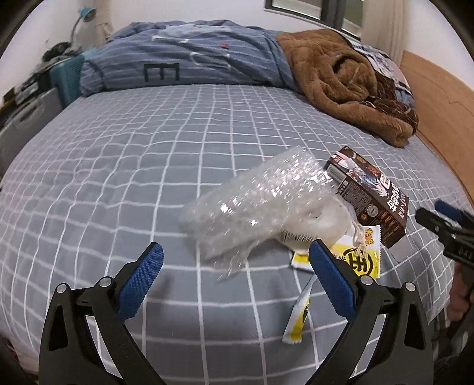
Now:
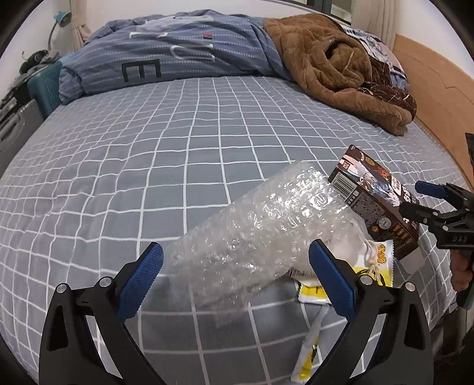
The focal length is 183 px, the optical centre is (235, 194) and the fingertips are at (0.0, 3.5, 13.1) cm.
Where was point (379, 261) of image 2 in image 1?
[366, 242]
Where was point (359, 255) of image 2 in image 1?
[347, 234]
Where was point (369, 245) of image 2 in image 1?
[358, 227]
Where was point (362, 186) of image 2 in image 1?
[351, 176]
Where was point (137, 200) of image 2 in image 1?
[158, 176]
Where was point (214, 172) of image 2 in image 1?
[225, 160]
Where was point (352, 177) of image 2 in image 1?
[342, 168]
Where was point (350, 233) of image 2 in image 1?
[337, 211]
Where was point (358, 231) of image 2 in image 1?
[347, 213]
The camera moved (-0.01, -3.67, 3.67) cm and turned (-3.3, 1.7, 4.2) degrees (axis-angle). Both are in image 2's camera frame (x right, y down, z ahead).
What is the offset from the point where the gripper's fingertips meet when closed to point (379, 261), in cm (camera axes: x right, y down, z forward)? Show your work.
Same point in image 1: (366, 242)
Lens distortion: too large to triangulate
Estimated depth ≈ 14.1 cm
Right of the camera ≈ 15.5 cm
Down from the camera ≈ 7.2 cm
Offset = (right, down, depth) − fingertips = (15.5, 7.2, 14.1) − (0.0, 3.5, 13.1) = (15.5, 3.7, 1.0) cm
Between the fingers? no
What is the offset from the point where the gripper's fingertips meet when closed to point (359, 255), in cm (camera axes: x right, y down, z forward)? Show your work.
Same point in image 1: (347, 234)
Lens distortion: too large to triangulate
Estimated depth ≈ 15.3 cm
Right of the camera ≈ 13.1 cm
Down from the camera ≈ 6.4 cm
Offset = (right, down, depth) − fingertips = (13.1, 6.4, 15.3) − (0.0, 3.5, 13.1) = (13.1, 2.9, 2.2) cm
Between the fingers? no
